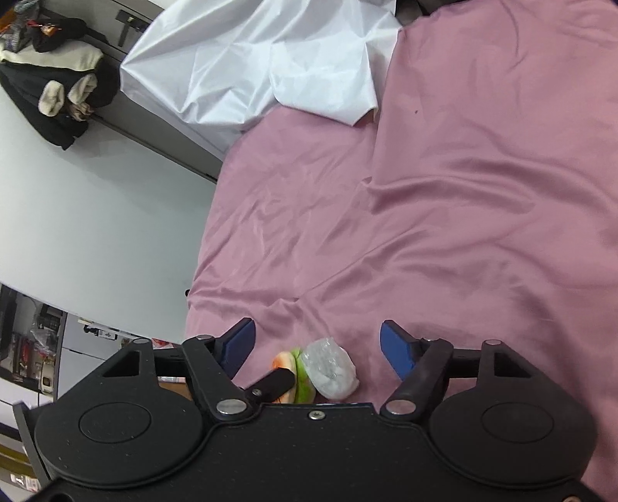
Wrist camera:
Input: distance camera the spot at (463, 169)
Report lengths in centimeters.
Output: 18.1 centimeters
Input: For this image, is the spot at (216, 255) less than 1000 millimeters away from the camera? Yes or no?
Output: Yes
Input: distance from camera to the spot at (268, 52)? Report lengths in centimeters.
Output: 45.8 centimeters
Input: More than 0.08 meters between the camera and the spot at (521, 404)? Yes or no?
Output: No
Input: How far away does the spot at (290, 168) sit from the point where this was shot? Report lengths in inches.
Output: 13.8 inches
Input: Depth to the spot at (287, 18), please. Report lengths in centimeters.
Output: 41.3 centimeters
